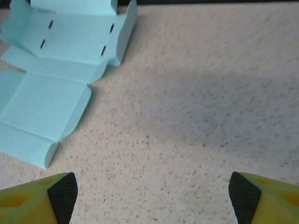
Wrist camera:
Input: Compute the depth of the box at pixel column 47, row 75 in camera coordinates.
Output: Depth: 329 millimeters.
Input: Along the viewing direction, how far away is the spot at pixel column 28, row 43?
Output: It's about 363 millimeters away.
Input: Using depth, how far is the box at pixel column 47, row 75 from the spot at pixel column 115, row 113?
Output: Roughly 166 millimeters in a straight line.
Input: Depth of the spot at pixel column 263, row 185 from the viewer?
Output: About 72 millimeters from the camera.
